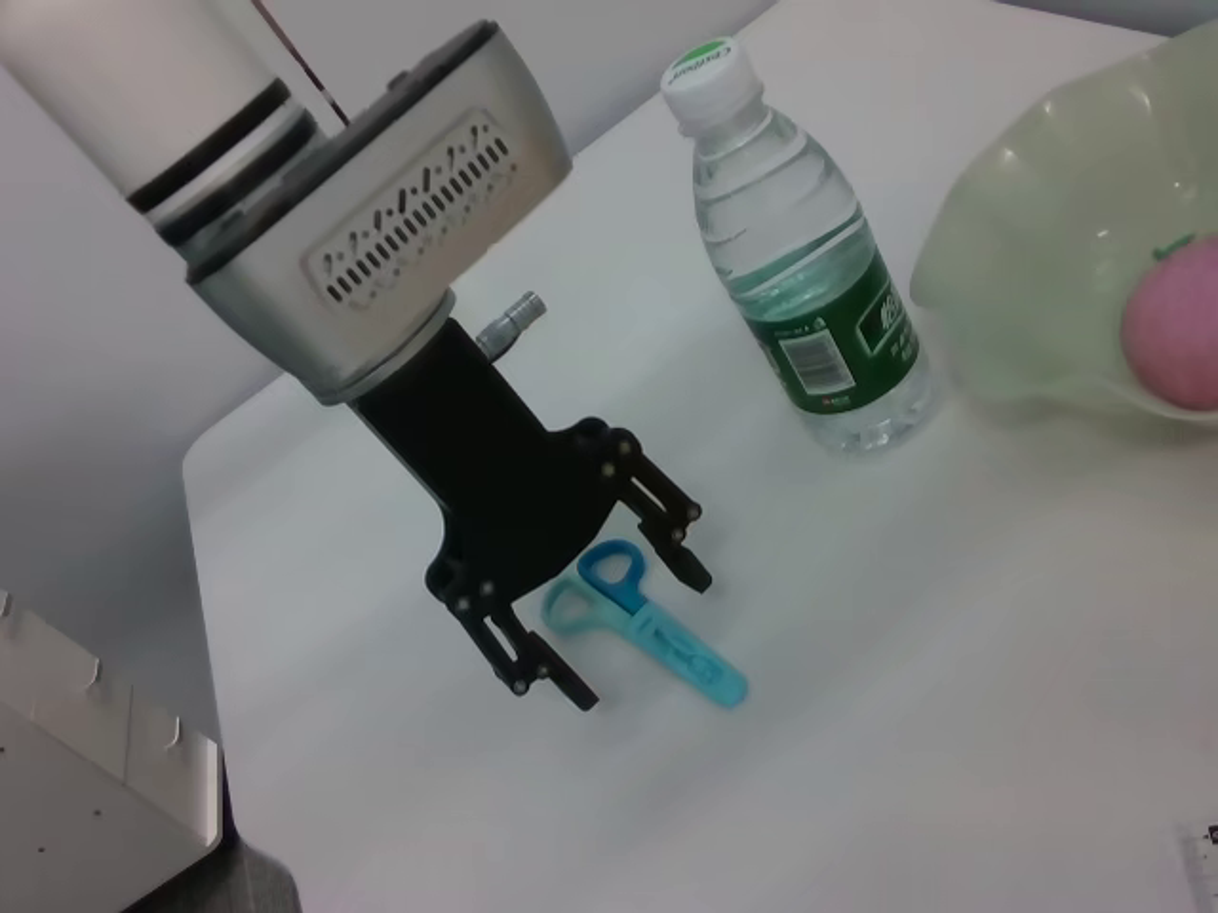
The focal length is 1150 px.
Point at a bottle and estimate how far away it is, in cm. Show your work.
Position in the image: (796, 261)
Endpoints: (693, 50), (890, 443)
Size in the image = sqrt((890 - 693)**2 + (443 - 50)**2) = 440 px
Physical size ~ 17.8 cm
Depth = focal length * physical size / size in the image = 1150 * 17.8 / 440 = 46.5 cm
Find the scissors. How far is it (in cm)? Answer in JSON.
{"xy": [598, 603], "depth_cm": 49.7}
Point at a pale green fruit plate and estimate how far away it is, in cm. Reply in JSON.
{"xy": [1047, 233], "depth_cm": 48.9}
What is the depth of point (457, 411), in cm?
36.0
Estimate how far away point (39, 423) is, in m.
0.797
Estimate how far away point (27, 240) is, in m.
0.747
